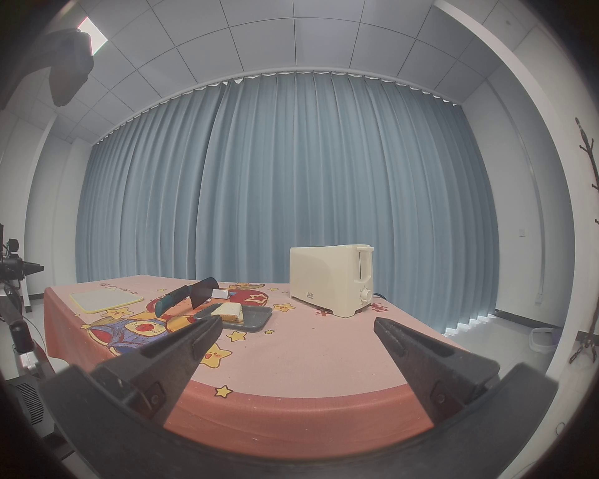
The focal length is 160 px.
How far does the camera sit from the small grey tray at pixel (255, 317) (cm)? 32.3 centimeters
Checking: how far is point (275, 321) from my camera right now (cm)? 31.8 centimeters
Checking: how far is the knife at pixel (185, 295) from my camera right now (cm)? 31.3 centimeters
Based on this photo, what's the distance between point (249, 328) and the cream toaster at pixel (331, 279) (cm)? 19.9 centimeters
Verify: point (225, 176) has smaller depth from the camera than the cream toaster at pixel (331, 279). no
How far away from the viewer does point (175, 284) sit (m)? 0.575 meters
